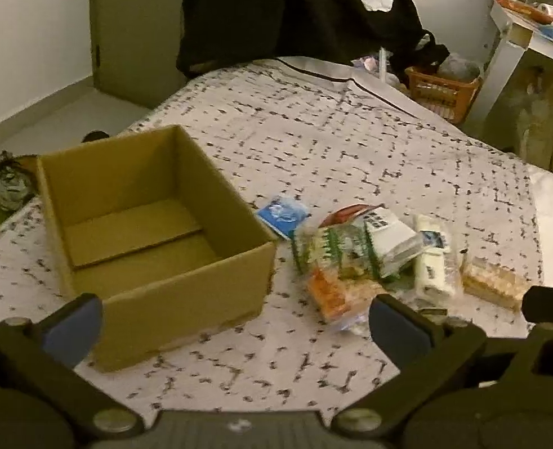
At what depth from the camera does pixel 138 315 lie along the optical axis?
0.272 meters

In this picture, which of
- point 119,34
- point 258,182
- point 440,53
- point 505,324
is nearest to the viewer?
point 505,324

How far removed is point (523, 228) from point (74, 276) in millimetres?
548

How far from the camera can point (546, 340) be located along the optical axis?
79mm

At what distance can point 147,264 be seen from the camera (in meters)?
0.396

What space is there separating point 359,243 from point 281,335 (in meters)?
0.111

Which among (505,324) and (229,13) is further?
(229,13)

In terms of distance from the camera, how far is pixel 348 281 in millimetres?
388

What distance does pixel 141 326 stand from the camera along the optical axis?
28.3cm

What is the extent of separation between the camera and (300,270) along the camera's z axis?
15.79 inches

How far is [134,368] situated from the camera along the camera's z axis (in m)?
0.315

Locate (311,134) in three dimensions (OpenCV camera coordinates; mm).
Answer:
(50, -128, 585)

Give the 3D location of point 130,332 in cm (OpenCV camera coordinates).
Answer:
(-10.3, 7.9, 28.1)

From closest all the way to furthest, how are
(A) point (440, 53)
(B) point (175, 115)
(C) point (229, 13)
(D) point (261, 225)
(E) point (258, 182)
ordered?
(D) point (261, 225), (E) point (258, 182), (B) point (175, 115), (C) point (229, 13), (A) point (440, 53)

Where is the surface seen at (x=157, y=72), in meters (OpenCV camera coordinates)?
(-0.436, -0.564, 1.440)

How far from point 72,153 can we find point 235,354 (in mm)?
245

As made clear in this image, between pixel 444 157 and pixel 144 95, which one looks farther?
pixel 144 95

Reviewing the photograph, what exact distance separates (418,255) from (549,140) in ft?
2.409

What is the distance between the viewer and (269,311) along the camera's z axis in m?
0.381

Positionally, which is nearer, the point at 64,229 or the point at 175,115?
the point at 64,229

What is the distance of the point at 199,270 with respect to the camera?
0.278 meters

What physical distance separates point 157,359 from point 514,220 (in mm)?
476

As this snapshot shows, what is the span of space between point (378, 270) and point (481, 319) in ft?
0.409
